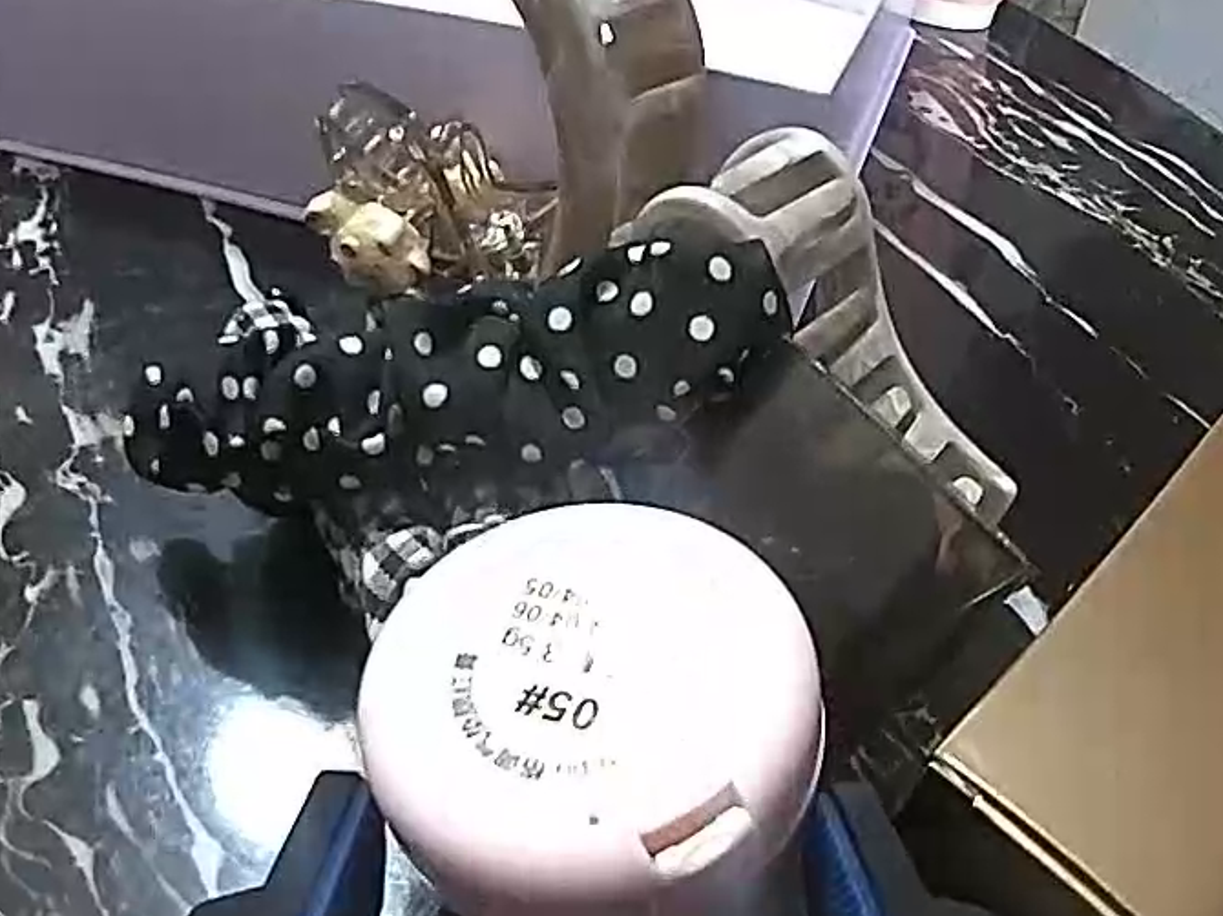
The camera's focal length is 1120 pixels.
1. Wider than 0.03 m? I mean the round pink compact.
Yes
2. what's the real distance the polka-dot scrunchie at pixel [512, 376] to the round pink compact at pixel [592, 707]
About 0.049 m
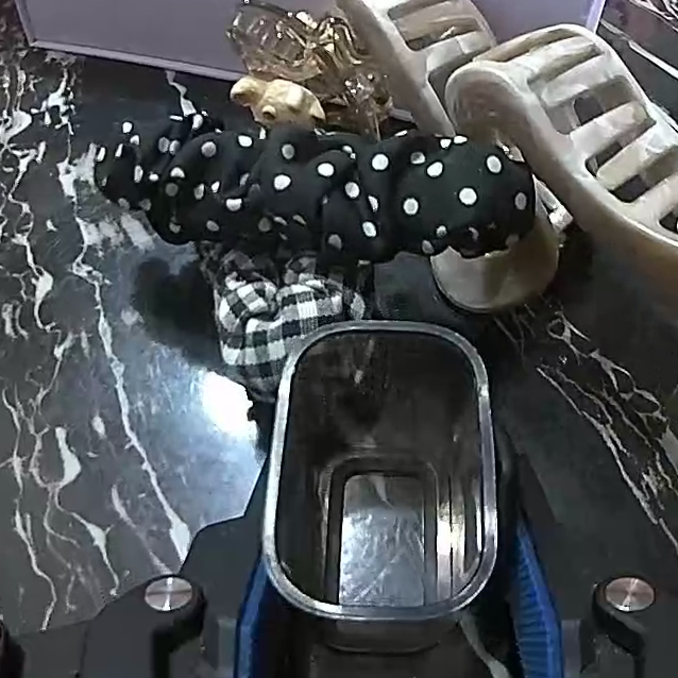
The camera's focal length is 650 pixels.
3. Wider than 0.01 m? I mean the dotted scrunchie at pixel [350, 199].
Yes
